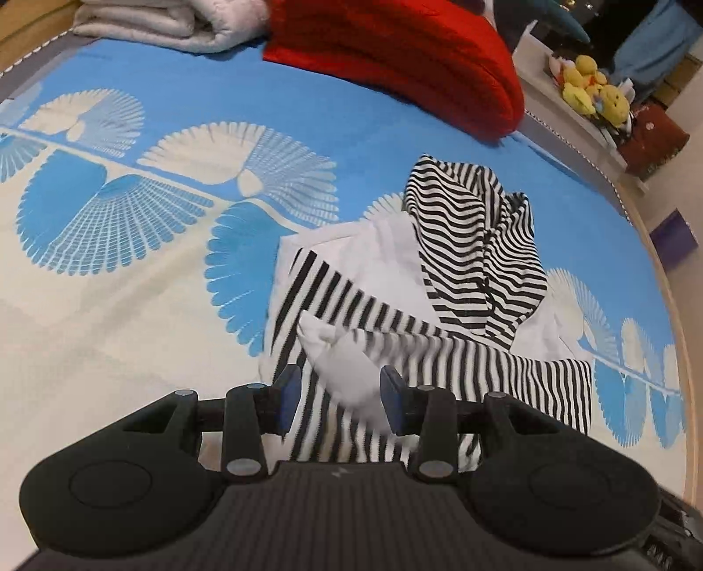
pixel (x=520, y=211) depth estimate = 428 millimetres.
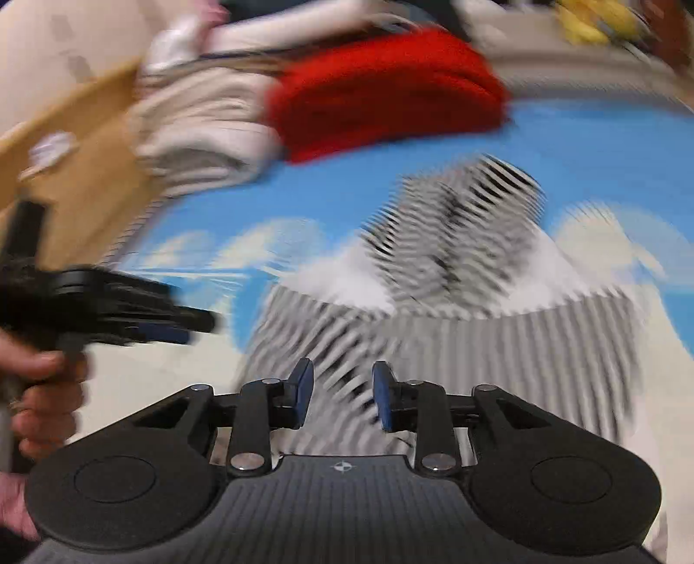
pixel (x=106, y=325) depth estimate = 179 millimetres.
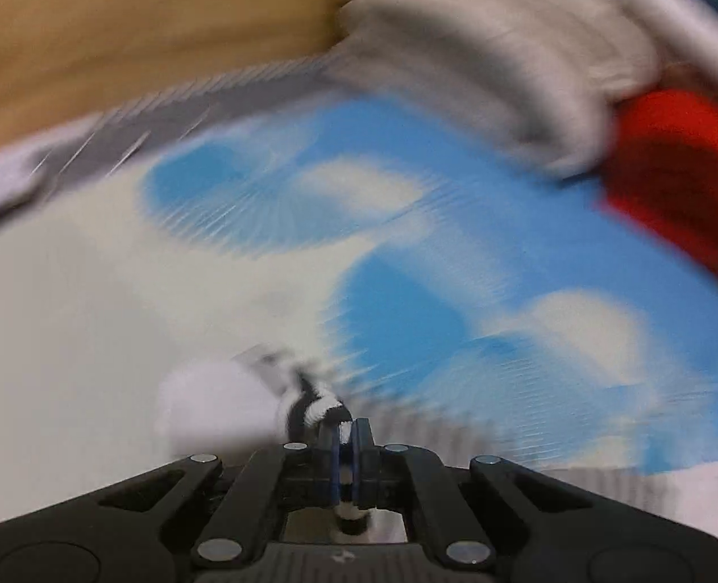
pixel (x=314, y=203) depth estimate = 445 millimetres.
